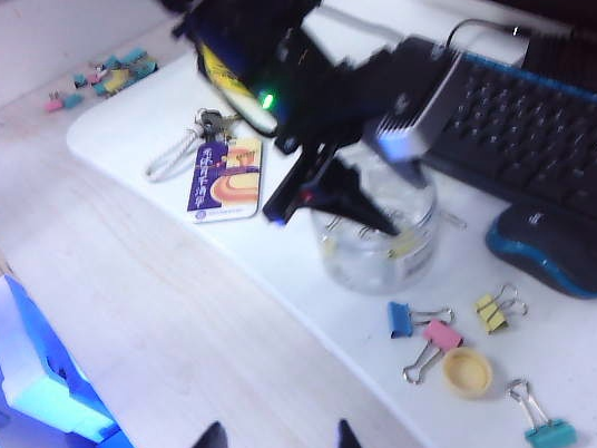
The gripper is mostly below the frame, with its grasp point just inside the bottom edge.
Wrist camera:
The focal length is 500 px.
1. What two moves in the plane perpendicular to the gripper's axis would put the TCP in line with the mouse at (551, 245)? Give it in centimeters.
right 16.4, down 12.2
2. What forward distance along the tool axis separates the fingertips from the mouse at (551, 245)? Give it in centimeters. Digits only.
25.1
